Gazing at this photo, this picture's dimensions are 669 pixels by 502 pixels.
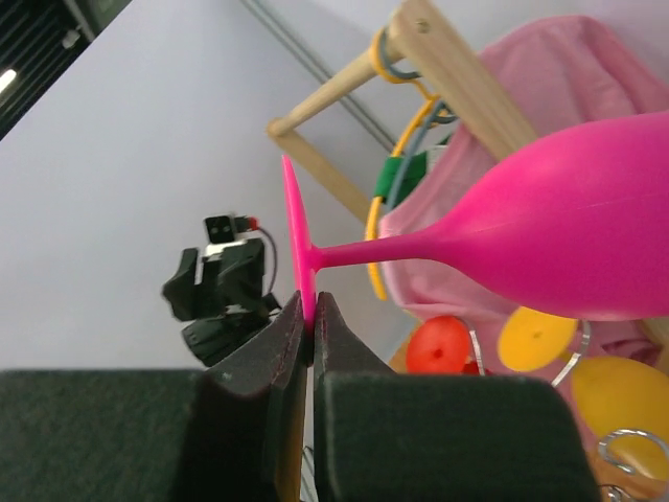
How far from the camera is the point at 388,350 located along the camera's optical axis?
1.084m

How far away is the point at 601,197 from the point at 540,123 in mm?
388

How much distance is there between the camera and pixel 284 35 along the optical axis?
0.894 m

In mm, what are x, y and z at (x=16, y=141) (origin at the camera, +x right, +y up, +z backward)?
(-595, 201, -759)

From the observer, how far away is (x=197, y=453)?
0.037m

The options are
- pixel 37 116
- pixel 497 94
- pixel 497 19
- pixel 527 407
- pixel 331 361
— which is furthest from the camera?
pixel 37 116

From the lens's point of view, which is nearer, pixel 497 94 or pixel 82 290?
pixel 497 94

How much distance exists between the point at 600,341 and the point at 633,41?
37.1cm

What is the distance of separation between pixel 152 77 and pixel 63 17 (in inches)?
110.02

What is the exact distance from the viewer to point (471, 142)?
0.411 metres

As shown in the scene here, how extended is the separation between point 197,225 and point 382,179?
1.916ft

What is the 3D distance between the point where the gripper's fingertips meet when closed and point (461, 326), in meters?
0.285

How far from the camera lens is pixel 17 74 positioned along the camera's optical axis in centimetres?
276.9

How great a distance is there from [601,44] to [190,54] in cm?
73.5

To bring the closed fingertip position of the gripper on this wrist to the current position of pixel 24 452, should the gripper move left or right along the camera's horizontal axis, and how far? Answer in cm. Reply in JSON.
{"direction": "left", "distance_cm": 1.7}

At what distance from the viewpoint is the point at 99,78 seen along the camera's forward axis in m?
0.792

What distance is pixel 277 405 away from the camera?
2.43 inches

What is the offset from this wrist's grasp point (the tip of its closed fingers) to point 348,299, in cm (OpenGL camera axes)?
(5.0, -11.1, -88.4)

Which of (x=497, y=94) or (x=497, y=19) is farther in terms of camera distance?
(x=497, y=19)

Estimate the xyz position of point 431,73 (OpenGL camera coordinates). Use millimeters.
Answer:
(92, 160, -371)

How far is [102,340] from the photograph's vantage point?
2.792 ft

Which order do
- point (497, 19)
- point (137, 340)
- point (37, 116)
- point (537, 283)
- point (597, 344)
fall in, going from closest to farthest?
point (537, 283) → point (597, 344) → point (497, 19) → point (37, 116) → point (137, 340)

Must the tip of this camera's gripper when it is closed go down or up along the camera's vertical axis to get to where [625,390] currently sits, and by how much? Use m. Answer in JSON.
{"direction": "down", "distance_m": 0.099}

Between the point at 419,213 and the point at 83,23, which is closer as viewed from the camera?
the point at 419,213

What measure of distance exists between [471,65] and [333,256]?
0.319 metres

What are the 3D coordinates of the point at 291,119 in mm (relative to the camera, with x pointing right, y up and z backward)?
(-71, 227, -719)

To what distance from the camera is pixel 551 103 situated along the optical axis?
0.447m
